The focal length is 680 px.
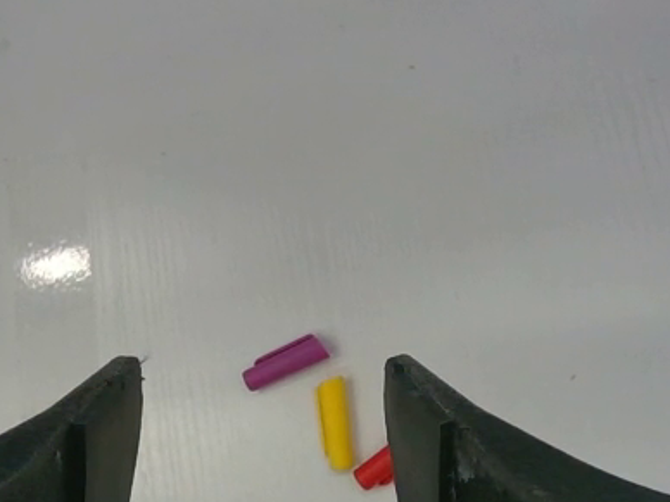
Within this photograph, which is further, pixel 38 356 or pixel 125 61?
pixel 125 61

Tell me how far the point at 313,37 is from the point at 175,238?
4.93 inches

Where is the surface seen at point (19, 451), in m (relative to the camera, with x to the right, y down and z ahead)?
(-0.043, 0.027, 0.088)

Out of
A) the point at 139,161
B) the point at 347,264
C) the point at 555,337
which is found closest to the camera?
the point at 555,337

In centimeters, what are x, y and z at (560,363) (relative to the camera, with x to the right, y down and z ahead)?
(9.8, 5.0, 30.5)

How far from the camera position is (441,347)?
314 millimetres

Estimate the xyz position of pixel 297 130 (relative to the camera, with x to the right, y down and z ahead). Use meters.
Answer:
(-0.019, -0.060, 0.346)

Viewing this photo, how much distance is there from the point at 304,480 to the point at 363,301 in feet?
0.291

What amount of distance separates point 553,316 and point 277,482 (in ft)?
0.482

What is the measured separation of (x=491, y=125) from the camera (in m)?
0.331

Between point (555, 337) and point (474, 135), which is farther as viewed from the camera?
point (474, 135)

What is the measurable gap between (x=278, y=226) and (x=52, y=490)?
10.19 inches

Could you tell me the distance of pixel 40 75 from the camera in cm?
37.8

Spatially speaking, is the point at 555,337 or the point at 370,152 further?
the point at 370,152

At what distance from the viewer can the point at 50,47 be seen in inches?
14.99

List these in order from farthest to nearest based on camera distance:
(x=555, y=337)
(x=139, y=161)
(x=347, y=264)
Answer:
(x=139, y=161)
(x=347, y=264)
(x=555, y=337)

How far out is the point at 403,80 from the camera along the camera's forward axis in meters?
0.342

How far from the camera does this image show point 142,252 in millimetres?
346

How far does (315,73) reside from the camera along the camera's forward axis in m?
0.351

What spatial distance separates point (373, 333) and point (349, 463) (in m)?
0.060

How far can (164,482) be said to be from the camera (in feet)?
1.052

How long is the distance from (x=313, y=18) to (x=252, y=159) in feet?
0.262

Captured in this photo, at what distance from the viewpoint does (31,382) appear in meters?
0.342
